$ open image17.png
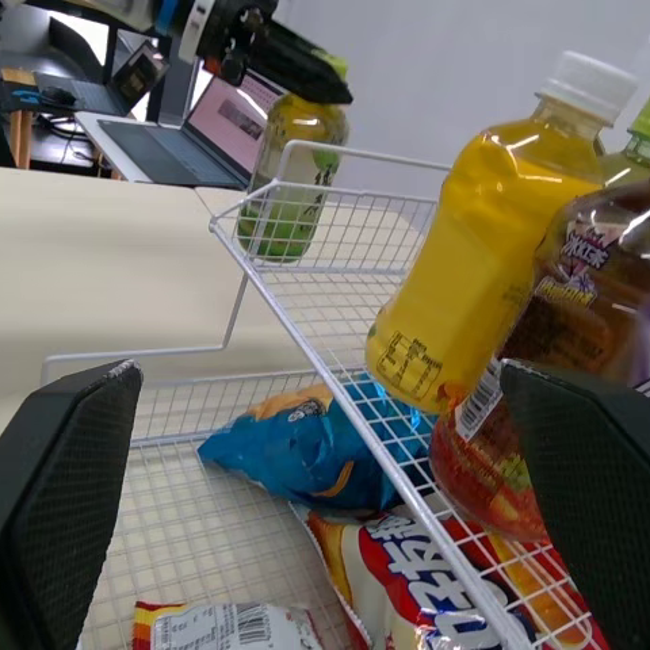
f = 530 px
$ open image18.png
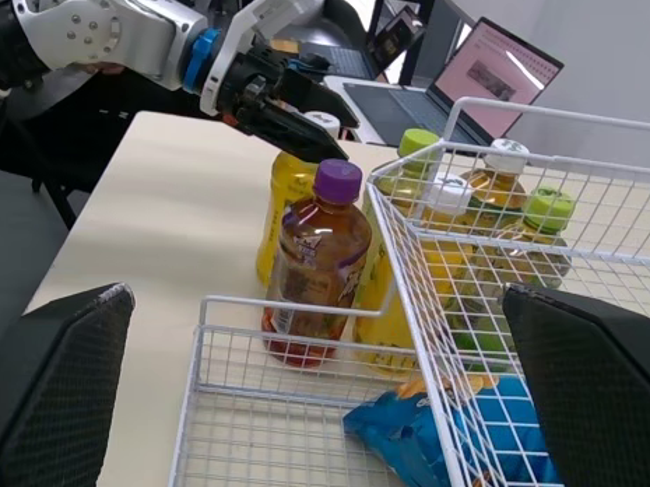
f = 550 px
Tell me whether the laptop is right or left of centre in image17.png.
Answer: left
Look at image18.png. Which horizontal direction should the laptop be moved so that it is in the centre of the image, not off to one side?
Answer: left
